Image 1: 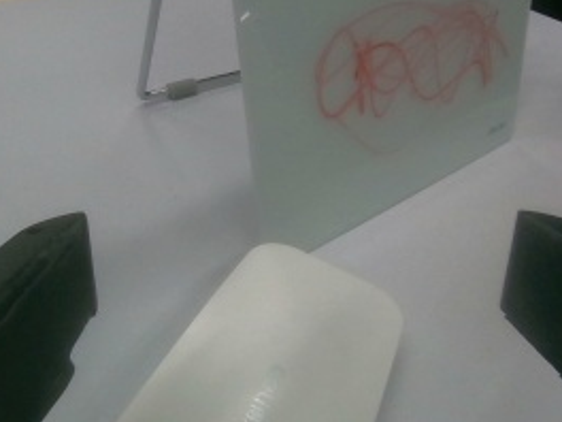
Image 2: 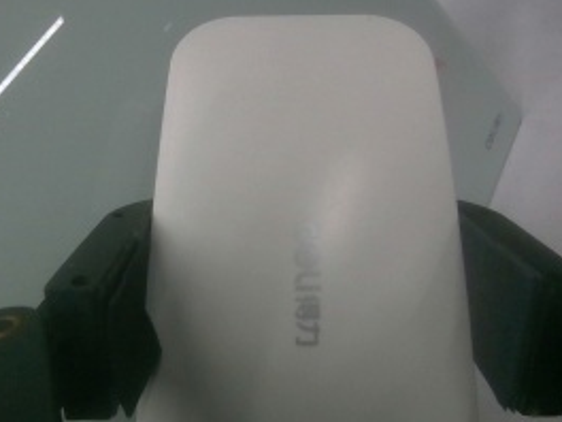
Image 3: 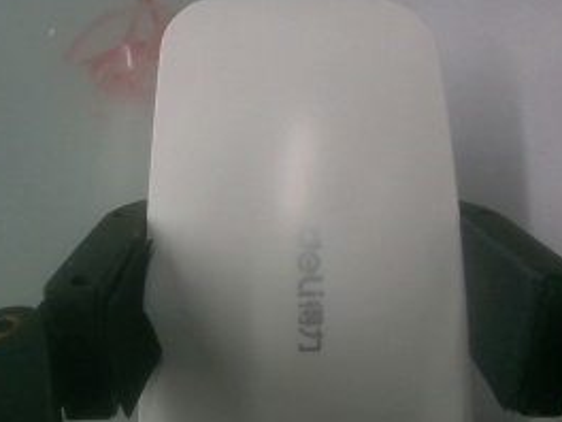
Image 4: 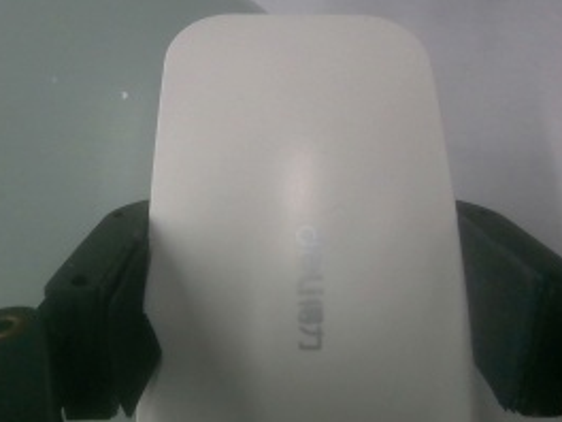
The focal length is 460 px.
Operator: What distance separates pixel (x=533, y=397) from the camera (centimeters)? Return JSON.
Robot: {"answer_cm": 6.7}
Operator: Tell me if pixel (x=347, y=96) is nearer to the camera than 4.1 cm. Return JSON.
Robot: {"answer": false}
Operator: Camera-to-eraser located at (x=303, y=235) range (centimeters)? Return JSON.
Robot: {"answer_cm": 7.8}
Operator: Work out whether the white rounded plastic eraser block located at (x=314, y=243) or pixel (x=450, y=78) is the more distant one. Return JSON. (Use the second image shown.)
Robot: {"answer": "pixel (x=450, y=78)"}
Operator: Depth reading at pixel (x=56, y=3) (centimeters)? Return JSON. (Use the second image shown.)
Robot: {"answer_cm": 11.8}
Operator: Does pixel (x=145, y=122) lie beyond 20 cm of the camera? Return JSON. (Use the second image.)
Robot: {"answer": false}
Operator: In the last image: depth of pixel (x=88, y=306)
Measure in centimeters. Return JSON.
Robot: {"answer_cm": 6.3}
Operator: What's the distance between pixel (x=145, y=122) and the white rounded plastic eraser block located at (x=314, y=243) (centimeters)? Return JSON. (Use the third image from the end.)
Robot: {"answer_cm": 7.6}
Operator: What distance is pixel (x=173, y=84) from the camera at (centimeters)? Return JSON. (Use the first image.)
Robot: {"answer_cm": 28.1}
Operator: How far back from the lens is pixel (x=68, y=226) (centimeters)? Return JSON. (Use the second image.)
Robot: {"answer_cm": 11.8}
